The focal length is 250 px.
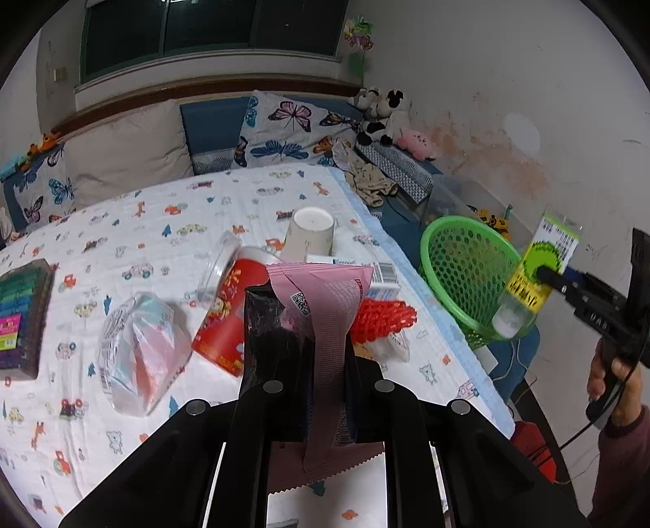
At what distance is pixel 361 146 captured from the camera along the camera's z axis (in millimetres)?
1225

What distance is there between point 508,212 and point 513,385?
2.150ft

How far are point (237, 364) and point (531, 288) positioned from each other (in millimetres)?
309

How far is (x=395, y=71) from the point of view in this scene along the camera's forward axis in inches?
42.69

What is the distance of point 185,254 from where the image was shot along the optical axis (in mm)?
329

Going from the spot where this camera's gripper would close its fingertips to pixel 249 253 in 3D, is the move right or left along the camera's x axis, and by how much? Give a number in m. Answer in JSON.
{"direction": "left", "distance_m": 0.075}

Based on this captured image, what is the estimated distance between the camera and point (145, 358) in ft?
0.649

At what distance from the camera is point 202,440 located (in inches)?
2.02

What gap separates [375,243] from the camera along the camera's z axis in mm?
417

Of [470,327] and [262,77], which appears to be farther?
[262,77]

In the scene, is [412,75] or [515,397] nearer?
[515,397]

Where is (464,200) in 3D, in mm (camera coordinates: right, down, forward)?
(654, -352, 998)

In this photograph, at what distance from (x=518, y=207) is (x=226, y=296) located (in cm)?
110.0

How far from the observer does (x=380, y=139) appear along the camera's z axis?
1.147 metres

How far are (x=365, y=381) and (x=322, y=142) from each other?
1.220 metres

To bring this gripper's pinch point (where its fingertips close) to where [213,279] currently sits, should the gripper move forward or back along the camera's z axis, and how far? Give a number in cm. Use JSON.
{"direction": "forward", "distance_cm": 10.3}

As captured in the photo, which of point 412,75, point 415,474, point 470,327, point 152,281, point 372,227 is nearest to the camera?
point 415,474

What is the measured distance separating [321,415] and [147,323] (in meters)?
0.217

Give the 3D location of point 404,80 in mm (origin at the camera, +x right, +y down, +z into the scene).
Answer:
(465, -1137, 1064)

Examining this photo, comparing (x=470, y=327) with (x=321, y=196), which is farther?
(x=321, y=196)

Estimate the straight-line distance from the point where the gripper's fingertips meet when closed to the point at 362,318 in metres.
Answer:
0.102

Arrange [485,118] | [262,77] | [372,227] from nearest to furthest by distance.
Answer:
1. [372,227]
2. [485,118]
3. [262,77]

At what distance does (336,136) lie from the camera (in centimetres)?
111.7

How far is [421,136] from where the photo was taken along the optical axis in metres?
1.059

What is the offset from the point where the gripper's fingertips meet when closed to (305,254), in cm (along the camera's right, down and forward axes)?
(-2.2, -6.1, 17.2)

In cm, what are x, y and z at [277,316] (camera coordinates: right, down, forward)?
(-2.3, 2.0, 12.2)

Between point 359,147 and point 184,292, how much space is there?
49.03 inches
